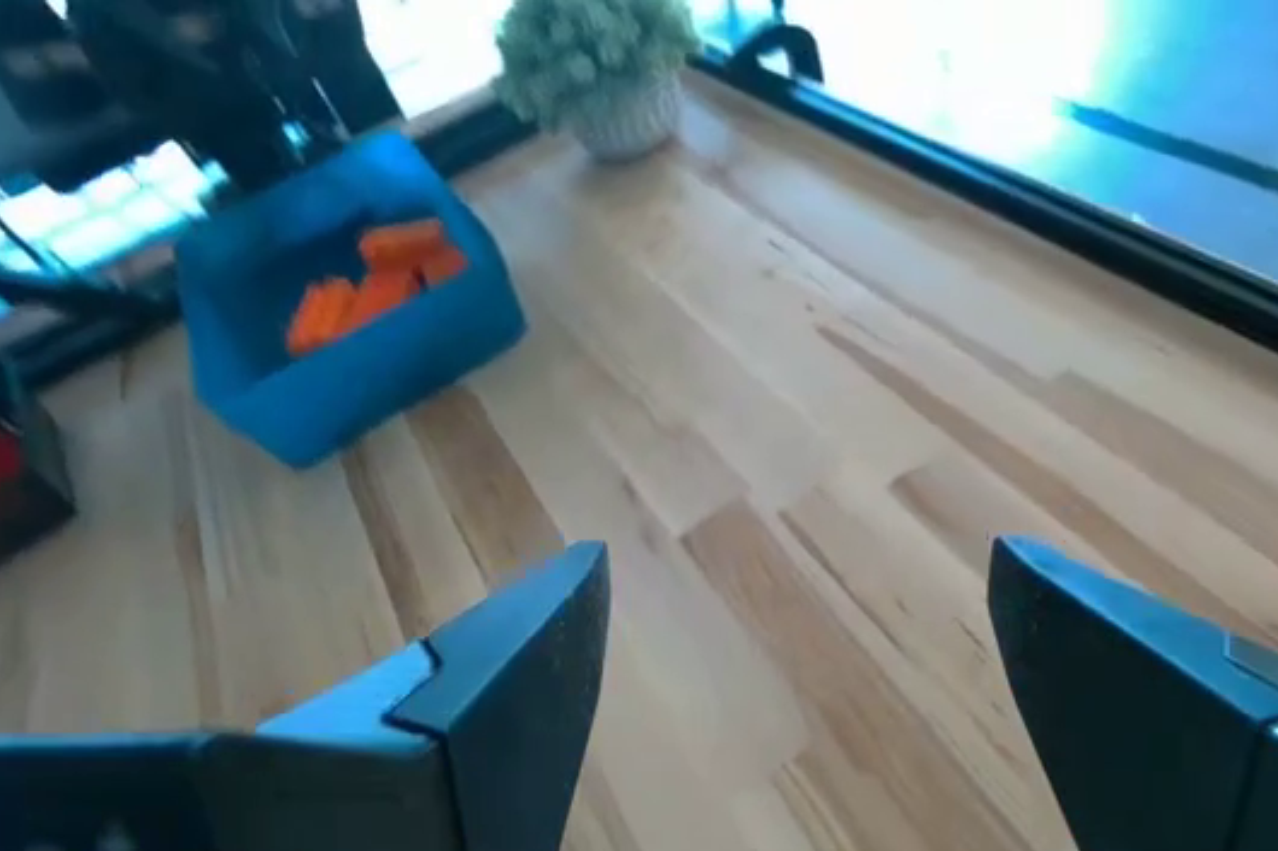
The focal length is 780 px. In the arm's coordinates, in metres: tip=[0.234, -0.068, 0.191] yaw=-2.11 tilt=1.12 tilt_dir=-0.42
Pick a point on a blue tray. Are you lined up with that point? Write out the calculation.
Blue tray: pixel (302, 401)
Where the gripper would land if lowered vertically: below the image
Error right in the image ~ -0.304 m
Error up in the image ~ 0.256 m
Image right, in the arm's axes = (cos(yaw), sin(yaw)) = (cos(-2.11), sin(-2.11)) = (-0.513, -0.858)
Image up, in the arm's axes = (-sin(yaw), cos(yaw)) = (0.858, -0.513)
Move = error right * image right + error up * image up = -0.304 * (-0.513, -0.858) + 0.256 * (0.858, -0.513) = (0.376, 0.130) m
Goal = tip + move = (0.234, -0.068) + (0.376, 0.130) = (0.610, 0.062) m
Length of the move = sqrt(0.376**2 + 0.130**2) = 0.398 m
Lined up (within 0.02 m)? 0.398 >= 0.02, so no
